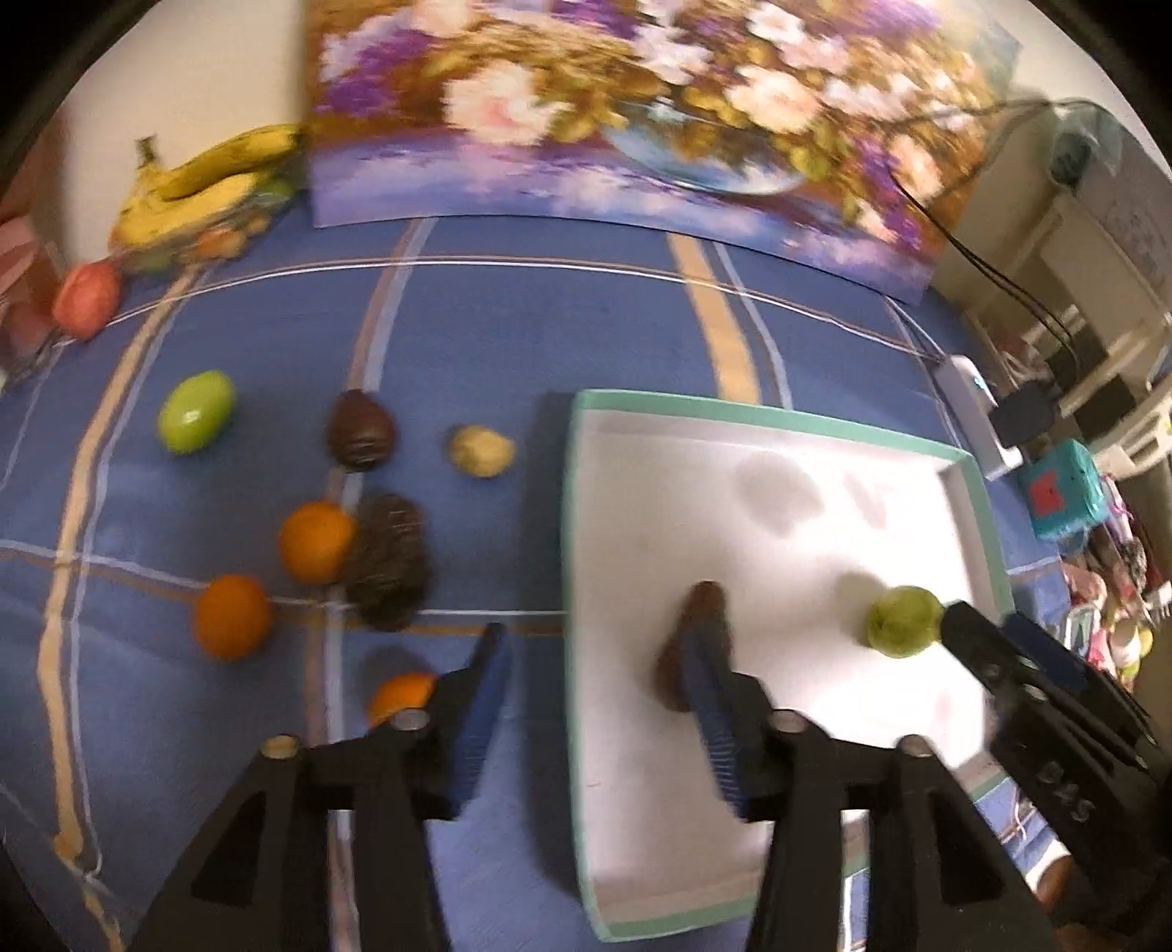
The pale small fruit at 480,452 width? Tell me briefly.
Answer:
Something like 0.022 m.
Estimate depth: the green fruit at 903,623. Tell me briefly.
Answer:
0.176 m, roughly.
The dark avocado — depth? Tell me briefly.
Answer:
Somewhere near 0.176 m.
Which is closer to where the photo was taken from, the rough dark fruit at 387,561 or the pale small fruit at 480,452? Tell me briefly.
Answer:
Should be the rough dark fruit.
